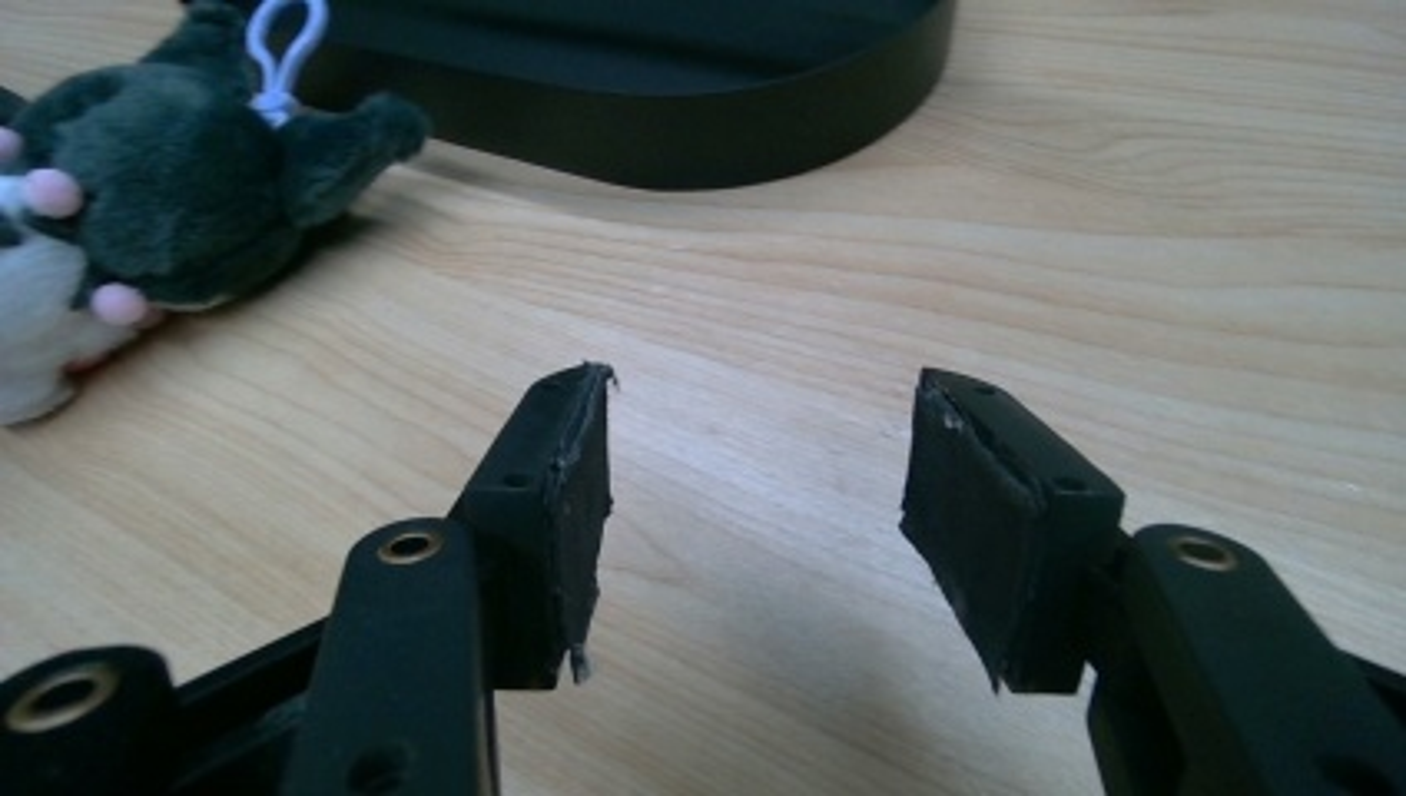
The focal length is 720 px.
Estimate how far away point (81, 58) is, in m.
0.29
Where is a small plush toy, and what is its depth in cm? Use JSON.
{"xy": [207, 180], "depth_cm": 17.1}
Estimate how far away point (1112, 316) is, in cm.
16.1
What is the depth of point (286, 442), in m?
0.17
